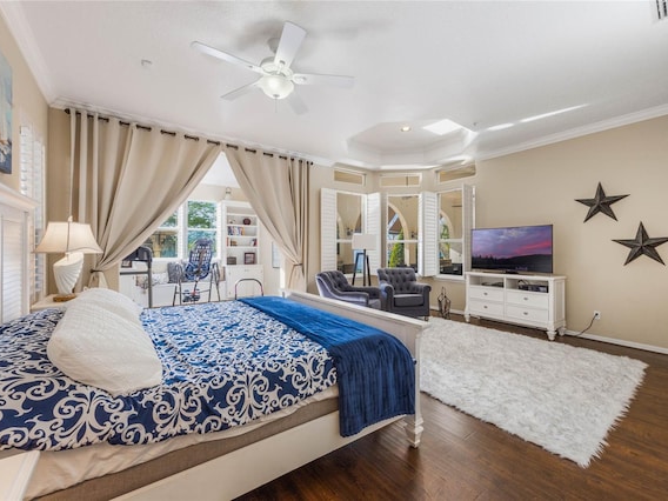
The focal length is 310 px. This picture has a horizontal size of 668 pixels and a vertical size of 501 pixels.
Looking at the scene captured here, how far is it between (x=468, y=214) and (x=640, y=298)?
2.41 metres

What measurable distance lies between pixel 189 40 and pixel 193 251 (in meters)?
4.69

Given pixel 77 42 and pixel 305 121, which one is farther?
pixel 305 121

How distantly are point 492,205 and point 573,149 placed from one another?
1.26 m

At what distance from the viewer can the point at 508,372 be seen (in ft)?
9.34

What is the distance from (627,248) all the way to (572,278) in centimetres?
69

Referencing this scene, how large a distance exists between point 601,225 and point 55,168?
21.1 feet

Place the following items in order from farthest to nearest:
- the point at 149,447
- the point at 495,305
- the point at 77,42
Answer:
the point at 495,305 → the point at 77,42 → the point at 149,447

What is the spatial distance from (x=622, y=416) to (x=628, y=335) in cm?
215

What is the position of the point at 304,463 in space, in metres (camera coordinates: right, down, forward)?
(-0.15, 1.11, 1.59)

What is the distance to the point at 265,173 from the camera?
4.62 meters

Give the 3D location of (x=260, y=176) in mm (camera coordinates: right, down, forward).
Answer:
(-1104, -1112, 4627)

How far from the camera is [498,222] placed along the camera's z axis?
4.90m

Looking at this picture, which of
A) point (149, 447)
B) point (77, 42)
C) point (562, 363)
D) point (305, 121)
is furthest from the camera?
point (305, 121)

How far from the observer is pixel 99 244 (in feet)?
11.2

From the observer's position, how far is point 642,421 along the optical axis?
6.88ft

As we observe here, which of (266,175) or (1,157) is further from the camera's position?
(266,175)

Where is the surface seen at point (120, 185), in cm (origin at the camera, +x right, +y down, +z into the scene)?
(-241, -74, 350)

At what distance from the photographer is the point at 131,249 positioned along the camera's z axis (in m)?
3.61

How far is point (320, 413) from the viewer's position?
166 cm

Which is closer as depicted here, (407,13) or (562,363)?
(407,13)

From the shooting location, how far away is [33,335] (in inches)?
57.1

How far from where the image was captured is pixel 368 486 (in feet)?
5.24
